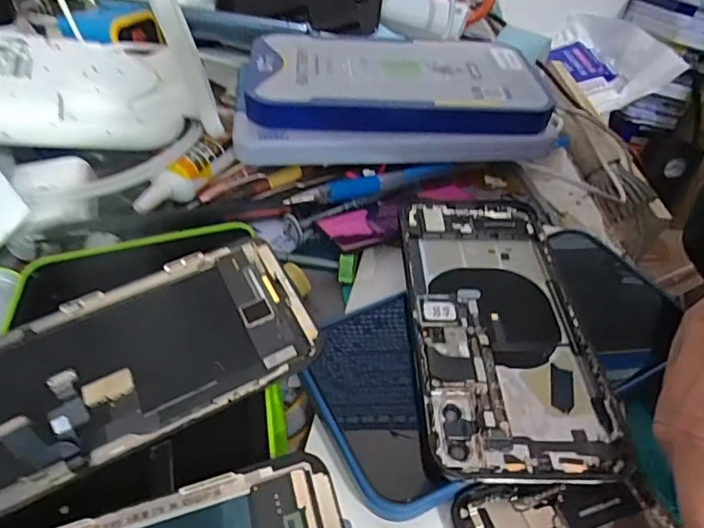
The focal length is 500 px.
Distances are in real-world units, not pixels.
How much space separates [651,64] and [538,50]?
507 mm

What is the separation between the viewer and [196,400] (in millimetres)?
159

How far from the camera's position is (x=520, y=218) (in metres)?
0.26

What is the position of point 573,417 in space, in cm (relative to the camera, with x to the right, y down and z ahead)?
(8.0, 5.6, 18.5)

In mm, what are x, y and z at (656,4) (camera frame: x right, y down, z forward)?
(528, -451, 886)

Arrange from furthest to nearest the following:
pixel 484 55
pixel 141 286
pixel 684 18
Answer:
1. pixel 684 18
2. pixel 484 55
3. pixel 141 286

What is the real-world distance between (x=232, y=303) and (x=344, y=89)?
156mm

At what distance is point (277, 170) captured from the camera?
0.29m

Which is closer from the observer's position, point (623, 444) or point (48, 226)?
point (623, 444)

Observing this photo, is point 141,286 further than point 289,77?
No

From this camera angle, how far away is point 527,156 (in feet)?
0.98

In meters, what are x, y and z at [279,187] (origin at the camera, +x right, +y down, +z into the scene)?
(-0.043, -0.045, 0.290)

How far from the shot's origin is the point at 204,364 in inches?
6.63

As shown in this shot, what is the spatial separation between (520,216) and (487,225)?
1.9cm

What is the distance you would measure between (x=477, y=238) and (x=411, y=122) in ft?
0.26

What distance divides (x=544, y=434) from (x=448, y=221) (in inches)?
4.43

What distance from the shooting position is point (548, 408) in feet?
0.61

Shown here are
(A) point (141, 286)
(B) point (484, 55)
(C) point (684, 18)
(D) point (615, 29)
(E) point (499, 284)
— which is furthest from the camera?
(D) point (615, 29)

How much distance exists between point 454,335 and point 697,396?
0.08 m

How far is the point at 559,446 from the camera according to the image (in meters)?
0.18

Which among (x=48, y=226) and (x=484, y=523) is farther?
(x=48, y=226)

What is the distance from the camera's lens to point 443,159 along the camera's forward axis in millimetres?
296

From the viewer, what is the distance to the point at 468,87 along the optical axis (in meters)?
0.30
